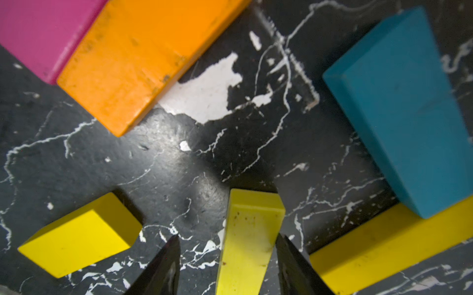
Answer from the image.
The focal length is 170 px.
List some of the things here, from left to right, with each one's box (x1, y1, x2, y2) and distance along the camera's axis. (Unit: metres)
1. orange block: [57, 0, 251, 136]; 0.059 m
2. blue block: [323, 7, 473, 218]; 0.062 m

